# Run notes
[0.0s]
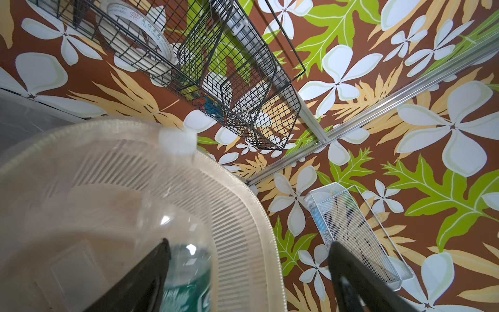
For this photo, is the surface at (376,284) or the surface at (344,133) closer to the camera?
The surface at (376,284).
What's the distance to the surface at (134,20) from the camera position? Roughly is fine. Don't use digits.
Twenty-four centimetres.
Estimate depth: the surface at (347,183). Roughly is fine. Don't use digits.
Sixty-one centimetres.
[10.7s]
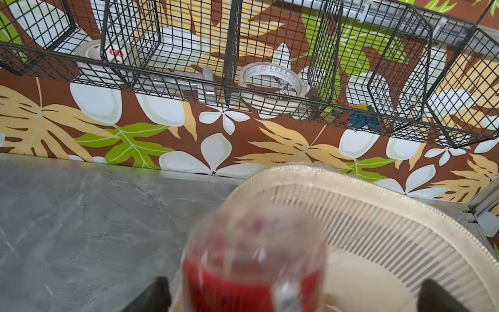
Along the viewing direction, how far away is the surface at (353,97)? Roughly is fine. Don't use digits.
Forty-six centimetres.
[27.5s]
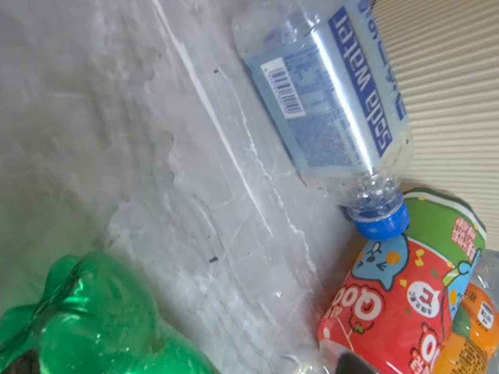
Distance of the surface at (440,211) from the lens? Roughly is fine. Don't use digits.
Twenty-five centimetres.
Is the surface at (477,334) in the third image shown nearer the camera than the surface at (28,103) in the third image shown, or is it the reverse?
The surface at (28,103) in the third image shown.
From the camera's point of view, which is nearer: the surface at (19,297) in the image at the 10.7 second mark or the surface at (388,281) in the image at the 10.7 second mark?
The surface at (388,281) in the image at the 10.7 second mark.
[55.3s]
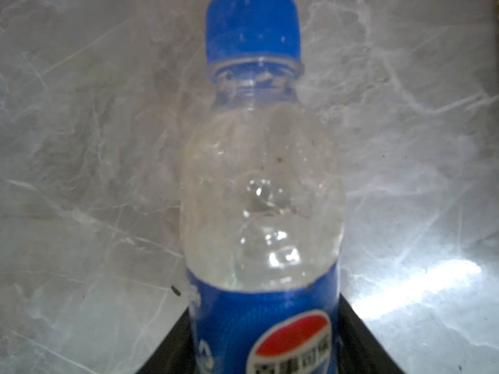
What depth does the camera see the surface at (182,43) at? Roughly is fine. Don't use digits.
Eleven centimetres.
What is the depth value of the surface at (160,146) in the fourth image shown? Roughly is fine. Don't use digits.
Twelve centimetres.
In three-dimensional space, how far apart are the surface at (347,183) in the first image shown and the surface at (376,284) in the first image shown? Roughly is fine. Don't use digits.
Sixty-three centimetres.
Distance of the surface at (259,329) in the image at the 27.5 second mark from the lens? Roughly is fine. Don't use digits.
Twenty-two centimetres.
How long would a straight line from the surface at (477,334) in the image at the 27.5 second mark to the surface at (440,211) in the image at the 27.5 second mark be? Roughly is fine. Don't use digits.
Eight centimetres.
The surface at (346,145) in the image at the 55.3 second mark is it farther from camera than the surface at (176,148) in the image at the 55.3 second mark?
Nope.
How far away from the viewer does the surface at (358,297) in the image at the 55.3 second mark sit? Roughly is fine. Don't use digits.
Eleven centimetres.
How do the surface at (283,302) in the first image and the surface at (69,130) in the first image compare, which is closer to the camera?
The surface at (69,130) in the first image.
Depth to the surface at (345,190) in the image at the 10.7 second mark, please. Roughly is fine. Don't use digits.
Twenty-four centimetres.
